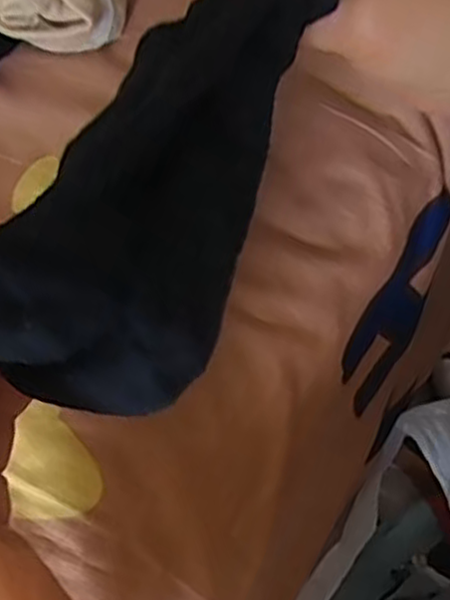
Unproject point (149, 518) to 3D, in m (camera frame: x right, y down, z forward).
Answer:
(-0.027, 0.081, 0.266)

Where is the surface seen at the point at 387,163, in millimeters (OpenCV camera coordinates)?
(76, -62, 341)

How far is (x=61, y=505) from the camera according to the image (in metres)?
0.26

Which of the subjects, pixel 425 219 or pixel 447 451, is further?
pixel 447 451

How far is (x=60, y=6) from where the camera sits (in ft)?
1.14

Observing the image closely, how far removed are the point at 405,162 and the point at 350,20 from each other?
108 millimetres

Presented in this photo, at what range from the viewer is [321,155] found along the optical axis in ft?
1.09

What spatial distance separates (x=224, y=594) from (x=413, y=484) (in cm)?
39.9

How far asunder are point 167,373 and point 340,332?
0.15 meters

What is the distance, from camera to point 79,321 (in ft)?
0.59

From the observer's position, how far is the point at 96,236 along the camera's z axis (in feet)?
0.62

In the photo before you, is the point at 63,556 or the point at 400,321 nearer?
the point at 63,556

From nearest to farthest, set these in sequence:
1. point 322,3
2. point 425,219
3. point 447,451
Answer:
point 322,3
point 425,219
point 447,451

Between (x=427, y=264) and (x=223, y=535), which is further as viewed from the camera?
(x=427, y=264)

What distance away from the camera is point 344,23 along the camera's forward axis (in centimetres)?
25.3

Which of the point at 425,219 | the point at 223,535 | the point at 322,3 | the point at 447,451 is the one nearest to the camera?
the point at 322,3

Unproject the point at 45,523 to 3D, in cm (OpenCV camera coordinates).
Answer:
(-6.3, 8.0, 26.0)

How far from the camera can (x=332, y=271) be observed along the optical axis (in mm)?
318

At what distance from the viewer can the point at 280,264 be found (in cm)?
31.1

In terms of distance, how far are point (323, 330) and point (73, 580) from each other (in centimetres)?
14.3

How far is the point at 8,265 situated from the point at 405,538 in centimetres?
51.6

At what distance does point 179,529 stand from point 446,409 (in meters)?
0.34

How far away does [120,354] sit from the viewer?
18.5 cm
